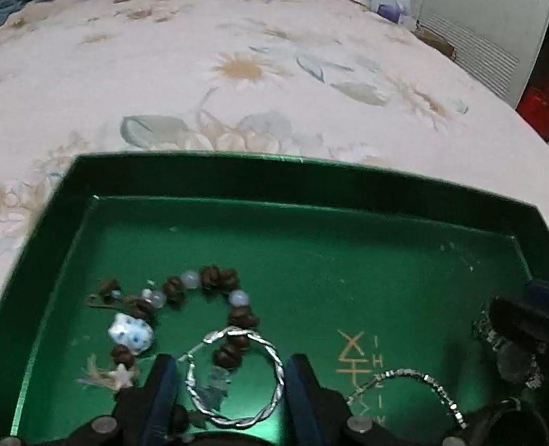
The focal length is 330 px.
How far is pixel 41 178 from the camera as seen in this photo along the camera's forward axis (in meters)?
0.18

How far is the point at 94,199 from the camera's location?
0.17 m

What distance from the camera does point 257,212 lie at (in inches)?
7.15

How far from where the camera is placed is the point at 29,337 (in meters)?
0.11

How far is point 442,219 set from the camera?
0.628 ft

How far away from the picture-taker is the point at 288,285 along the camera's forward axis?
0.15 m

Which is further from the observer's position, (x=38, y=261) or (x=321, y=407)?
(x=38, y=261)

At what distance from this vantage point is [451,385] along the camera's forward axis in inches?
4.92

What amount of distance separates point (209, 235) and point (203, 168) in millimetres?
36

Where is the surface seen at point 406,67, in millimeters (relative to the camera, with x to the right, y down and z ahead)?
(198, -234, 422)

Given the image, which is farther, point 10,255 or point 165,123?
point 165,123

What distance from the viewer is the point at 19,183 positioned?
182mm

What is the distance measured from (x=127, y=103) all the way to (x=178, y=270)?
0.612 feet

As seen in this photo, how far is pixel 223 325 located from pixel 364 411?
0.07m

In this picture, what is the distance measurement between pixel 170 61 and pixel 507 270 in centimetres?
37.5

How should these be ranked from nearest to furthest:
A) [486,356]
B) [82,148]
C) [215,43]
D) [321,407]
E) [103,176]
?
[321,407], [486,356], [103,176], [82,148], [215,43]

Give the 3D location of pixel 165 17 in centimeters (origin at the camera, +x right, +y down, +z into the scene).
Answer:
(-18.6, -40.0, 51.3)

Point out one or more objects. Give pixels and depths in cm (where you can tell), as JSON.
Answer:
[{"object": "twisted silver hoop", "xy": [235, 380]}, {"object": "green tray", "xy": [149, 181], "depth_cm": 17.5}]
